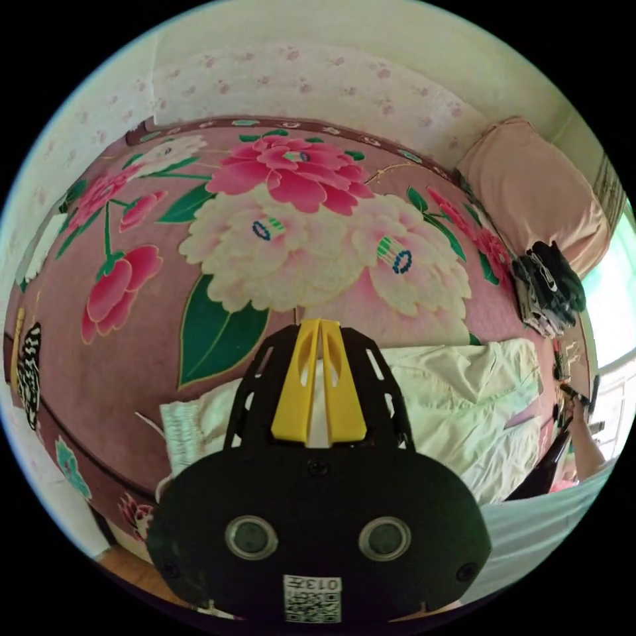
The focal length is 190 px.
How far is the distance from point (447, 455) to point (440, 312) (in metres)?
0.305

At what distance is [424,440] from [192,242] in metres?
0.582

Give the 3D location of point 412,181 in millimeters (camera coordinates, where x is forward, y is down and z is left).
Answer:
(650, -650, -421)

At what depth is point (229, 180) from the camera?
40.6cm

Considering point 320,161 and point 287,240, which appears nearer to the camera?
point 287,240

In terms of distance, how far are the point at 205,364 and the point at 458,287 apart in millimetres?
604

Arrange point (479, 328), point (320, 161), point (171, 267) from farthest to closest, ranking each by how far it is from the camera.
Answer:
point (320, 161)
point (479, 328)
point (171, 267)

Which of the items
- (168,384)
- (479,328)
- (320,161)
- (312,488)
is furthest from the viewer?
(320,161)

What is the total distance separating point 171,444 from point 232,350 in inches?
6.89

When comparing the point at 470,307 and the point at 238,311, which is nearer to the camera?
the point at 238,311

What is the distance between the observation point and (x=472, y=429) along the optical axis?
0.284 meters

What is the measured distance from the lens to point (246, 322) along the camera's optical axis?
0.907 feet

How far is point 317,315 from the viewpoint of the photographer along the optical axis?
0.307 meters

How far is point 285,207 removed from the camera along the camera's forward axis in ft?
1.294

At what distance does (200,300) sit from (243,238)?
155 millimetres

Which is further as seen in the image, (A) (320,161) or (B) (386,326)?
(A) (320,161)

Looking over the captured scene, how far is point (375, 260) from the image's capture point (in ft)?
1.273

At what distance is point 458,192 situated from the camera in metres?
0.801

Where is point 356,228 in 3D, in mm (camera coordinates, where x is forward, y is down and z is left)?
(415, -231, -86)

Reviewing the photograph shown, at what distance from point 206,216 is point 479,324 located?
74.6 cm

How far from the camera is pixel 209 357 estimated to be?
0.803 ft

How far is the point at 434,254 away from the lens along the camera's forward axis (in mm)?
457

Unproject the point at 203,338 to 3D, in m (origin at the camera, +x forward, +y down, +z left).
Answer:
(0.253, 0.022, 0.179)
